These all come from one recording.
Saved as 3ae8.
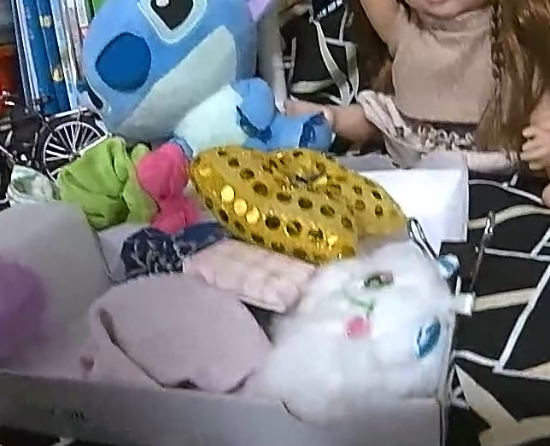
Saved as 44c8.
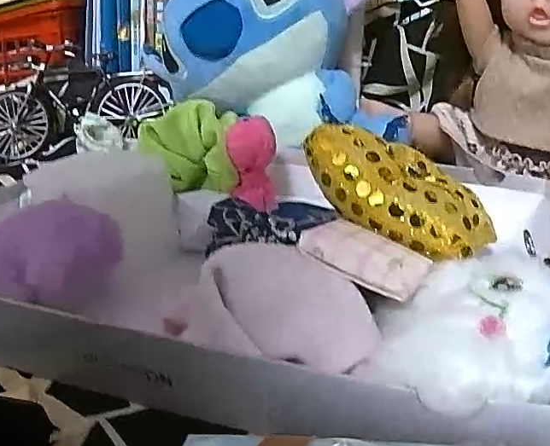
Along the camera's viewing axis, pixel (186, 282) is 11.6 inches out.
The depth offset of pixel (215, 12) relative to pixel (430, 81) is -3.6 inches.
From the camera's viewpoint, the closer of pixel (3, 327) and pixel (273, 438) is pixel (273, 438).
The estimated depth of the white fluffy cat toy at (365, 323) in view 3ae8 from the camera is 8.0 inches.
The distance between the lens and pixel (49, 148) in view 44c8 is 22.6 inches.
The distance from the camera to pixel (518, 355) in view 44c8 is 7.2 inches.
